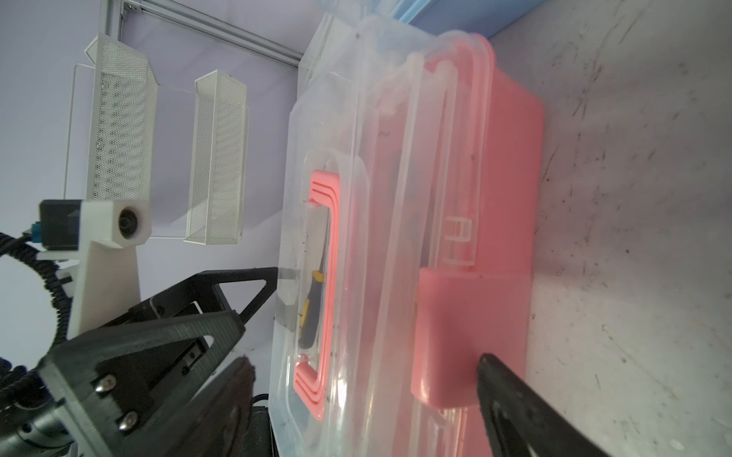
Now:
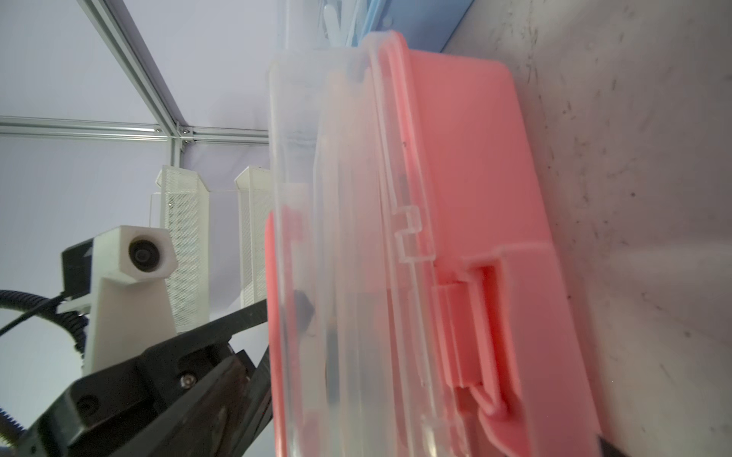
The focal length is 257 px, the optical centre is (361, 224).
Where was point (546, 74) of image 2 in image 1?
[594, 116]
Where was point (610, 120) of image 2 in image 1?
[634, 184]
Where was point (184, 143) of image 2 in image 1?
[127, 8]
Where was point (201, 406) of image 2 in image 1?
on the gripper
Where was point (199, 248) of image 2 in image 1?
[142, 152]
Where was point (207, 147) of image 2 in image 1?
[159, 25]
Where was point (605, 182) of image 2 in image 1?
[608, 233]
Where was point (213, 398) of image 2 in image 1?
on the gripper
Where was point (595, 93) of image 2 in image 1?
[631, 155]
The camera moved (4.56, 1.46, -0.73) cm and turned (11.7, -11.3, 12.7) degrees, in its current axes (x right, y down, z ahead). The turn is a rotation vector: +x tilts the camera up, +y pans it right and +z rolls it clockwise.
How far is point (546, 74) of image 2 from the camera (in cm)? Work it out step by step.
Same point in image 1: (594, 116)
Lens distortion: small, but non-square pixels can throw off triangulation
Depth ≈ 13.3 cm
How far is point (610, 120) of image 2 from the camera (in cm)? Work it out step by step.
Same point in image 1: (634, 184)
Lens distortion: small
Without the rotation = (634, 184) rotated by (-11.7, 11.3, -12.7) degrees = (740, 154)
Shift in x = 740 − 610 = 130 px
Pixels from centre = 740 − 361 = 379 px
Depth = (focal length × move right − pixels from centre × move ahead) ÷ shift = (257 × 4.56 − 379 × (-0.73)) ÷ 130 = (1171.92 − (-276.67)) ÷ 130 = 1448.59 ÷ 130 = 11.1 cm
